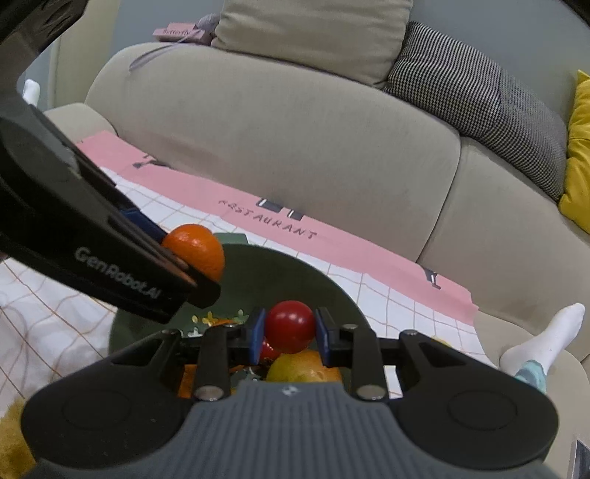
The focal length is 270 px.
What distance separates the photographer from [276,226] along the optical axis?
1.419 ft

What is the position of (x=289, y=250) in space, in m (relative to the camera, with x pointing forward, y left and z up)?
(0.391, 0.001, -0.003)

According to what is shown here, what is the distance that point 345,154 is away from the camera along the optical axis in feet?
1.52

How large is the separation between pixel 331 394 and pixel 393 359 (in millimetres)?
44

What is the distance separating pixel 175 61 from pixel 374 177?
0.52m

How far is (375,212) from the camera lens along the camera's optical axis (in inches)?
18.62

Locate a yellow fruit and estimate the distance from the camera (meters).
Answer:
[295, 369], 0.196 meters

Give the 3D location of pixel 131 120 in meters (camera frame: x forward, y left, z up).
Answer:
(0.532, 0.382, 0.308)

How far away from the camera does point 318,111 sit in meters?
0.46

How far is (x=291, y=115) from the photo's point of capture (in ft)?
1.53

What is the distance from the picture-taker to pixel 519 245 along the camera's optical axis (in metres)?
0.42

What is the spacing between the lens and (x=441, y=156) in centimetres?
43.6

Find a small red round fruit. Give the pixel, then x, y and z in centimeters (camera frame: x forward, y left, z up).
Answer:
[290, 326], at (12.9, 0.0, -3.7)

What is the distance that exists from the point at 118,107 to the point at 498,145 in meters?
0.88

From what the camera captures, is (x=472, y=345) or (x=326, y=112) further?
(x=326, y=112)

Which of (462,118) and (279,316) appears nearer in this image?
(279,316)

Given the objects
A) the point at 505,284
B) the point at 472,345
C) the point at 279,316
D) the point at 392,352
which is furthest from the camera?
the point at 505,284

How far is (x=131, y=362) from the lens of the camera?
0.07 m

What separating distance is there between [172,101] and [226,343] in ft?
1.95
